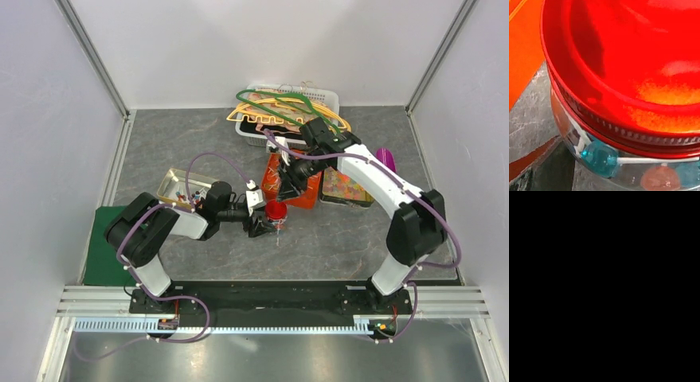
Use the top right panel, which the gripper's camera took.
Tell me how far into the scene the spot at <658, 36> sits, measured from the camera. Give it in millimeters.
Estimated at 75 mm.
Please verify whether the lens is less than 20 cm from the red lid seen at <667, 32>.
yes
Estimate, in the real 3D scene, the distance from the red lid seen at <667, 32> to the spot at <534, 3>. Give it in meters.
About 0.131 m, straight-line.
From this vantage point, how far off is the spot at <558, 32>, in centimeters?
Close to 7.7 cm.
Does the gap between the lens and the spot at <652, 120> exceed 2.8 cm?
yes
